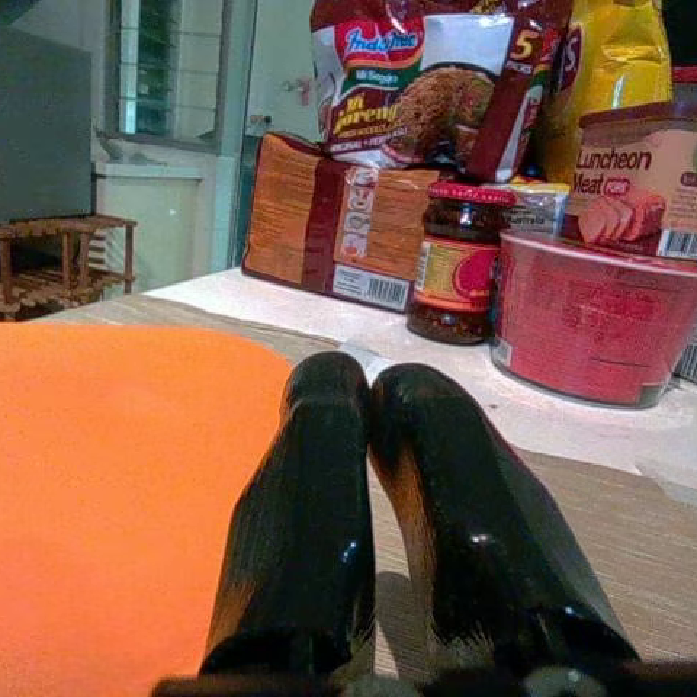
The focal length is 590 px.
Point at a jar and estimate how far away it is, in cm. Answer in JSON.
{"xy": [466, 217], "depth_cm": 39.4}
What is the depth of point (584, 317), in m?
0.32
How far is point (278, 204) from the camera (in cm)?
49.8
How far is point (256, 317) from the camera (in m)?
0.41
